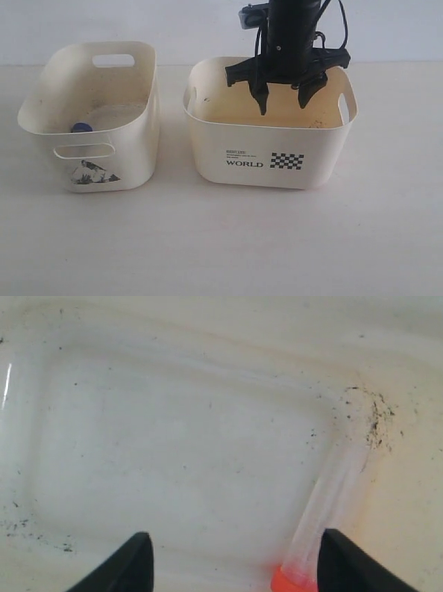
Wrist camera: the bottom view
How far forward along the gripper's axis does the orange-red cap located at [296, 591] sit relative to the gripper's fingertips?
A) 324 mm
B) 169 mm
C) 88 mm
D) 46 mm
C
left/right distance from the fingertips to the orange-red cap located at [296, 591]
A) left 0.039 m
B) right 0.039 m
B
